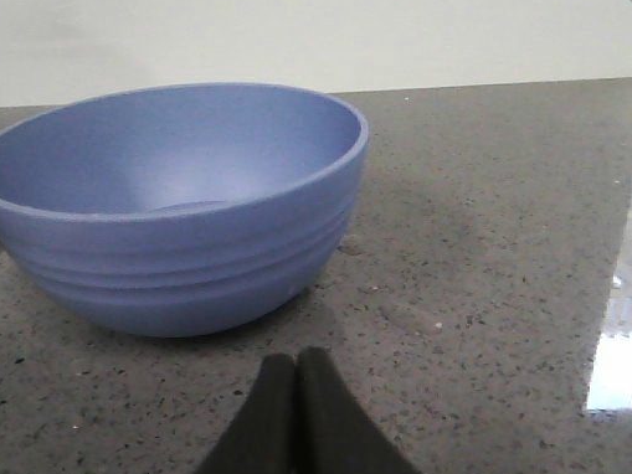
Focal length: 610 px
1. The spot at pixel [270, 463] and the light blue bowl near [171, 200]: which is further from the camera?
the light blue bowl near [171, 200]
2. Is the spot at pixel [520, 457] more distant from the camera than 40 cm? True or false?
false
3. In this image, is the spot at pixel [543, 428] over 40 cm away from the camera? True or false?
false
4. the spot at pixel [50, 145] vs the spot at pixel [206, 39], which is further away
the spot at pixel [206, 39]
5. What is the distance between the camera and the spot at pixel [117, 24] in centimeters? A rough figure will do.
52 cm
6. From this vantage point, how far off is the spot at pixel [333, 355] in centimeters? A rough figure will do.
23 cm
